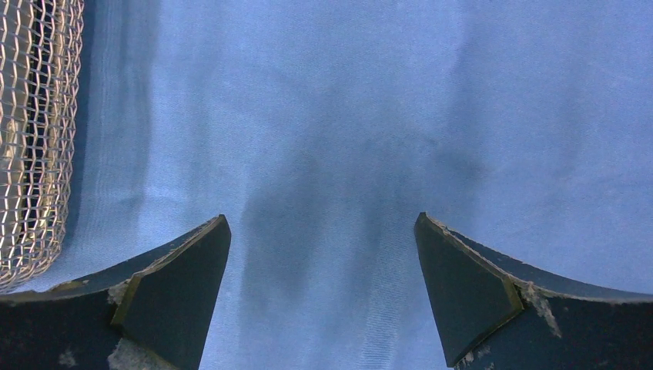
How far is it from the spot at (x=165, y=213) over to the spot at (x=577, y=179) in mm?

Roughly 208 mm

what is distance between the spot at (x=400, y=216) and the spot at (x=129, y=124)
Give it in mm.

Roughly 144 mm

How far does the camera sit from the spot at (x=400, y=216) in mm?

Roughly 166 mm

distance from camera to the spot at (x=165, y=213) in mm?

Roughly 168 mm

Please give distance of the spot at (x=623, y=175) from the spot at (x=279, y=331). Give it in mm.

Roughly 189 mm

